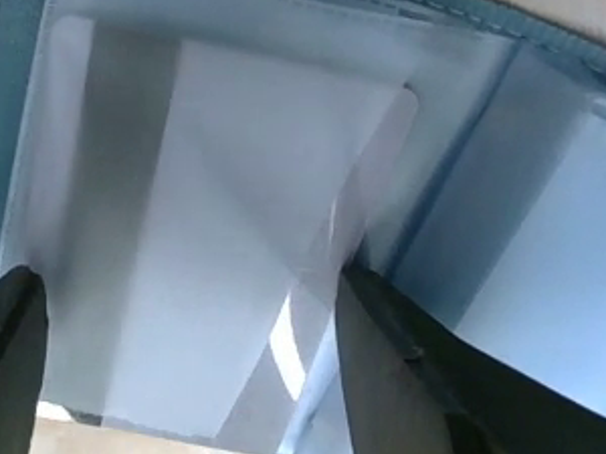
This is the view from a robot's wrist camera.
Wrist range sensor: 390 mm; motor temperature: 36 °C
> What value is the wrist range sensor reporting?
The wrist range sensor reports 390 mm.
> how far is it pixel column 540, row 352 to the white card at column 253, row 178
That's roughly 54 millimetres.
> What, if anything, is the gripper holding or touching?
Possibly the clear plastic sleeve
> please estimate depth for pixel column 104, row 323
Somewhere near 152 millimetres.
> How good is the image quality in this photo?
The photo is rather soft and blurry, with bright glare and shadows on the shiny plastic.
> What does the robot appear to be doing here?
It seems to be putting a card into a clear plastic sleeve or taking it out.
> What's the distance from my viewpoint to the white card at column 253, row 178?
I'd estimate 136 millimetres.
> So how far away from us is pixel column 544, row 47 in this picture?
The camera is 126 millimetres from pixel column 544, row 47.
